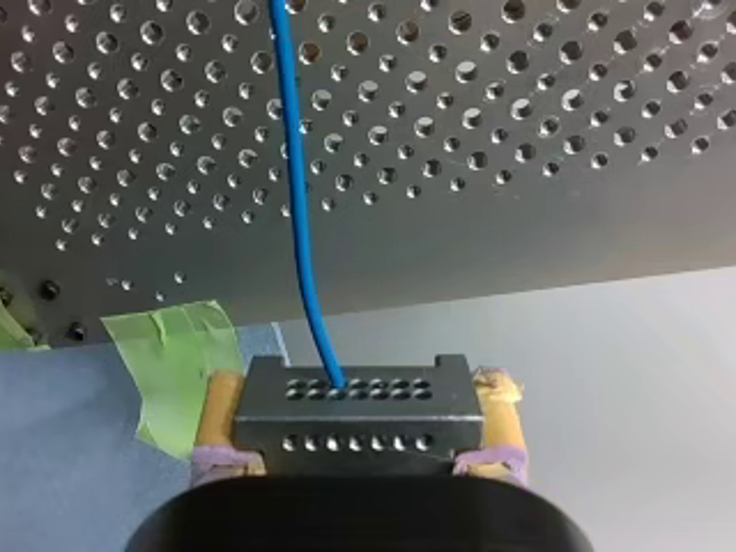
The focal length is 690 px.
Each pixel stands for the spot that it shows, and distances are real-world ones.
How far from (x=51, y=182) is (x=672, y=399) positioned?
0.347 m

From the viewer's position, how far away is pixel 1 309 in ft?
1.227

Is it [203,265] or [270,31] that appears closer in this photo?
[270,31]

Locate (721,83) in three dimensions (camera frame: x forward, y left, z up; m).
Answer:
(0.277, -0.138, 0.075)

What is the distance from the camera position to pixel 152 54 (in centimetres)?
28.3

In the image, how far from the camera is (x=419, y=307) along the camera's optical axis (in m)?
0.366

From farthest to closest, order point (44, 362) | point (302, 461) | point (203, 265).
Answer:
point (44, 362), point (203, 265), point (302, 461)

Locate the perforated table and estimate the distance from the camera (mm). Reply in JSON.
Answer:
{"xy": [576, 139], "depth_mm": 298}

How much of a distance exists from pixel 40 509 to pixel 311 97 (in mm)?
389

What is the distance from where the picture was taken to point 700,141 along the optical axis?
296 millimetres

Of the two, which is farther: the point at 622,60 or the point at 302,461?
the point at 622,60

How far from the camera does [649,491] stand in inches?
17.52

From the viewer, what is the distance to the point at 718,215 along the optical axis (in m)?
0.314

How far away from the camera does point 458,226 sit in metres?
0.325

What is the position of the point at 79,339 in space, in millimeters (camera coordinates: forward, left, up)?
(385, 162, -36)

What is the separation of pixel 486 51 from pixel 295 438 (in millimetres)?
212

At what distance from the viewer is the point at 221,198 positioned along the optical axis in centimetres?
32.6

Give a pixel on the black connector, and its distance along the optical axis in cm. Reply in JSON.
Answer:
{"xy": [357, 428], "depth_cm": 10.3}

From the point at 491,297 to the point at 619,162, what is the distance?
9.5 cm
